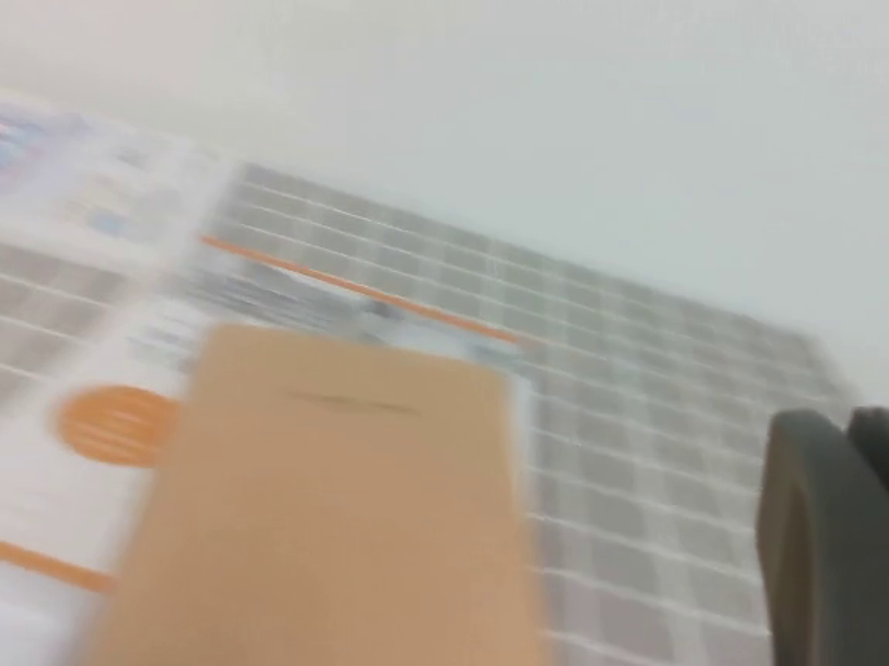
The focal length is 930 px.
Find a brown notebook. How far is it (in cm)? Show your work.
Location: (325, 496)
Edge pixels: (147, 496), (527, 496)
Apparent size = 527 - 147 = 380 px
Actual size ≈ 13.9 cm
Distance from the camera = focal length · actual size / apparent size = 930 · 13.9 / 380 = 34.0 cm
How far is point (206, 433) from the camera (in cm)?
36.4
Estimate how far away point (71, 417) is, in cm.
38.6
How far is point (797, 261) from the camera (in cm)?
71.4
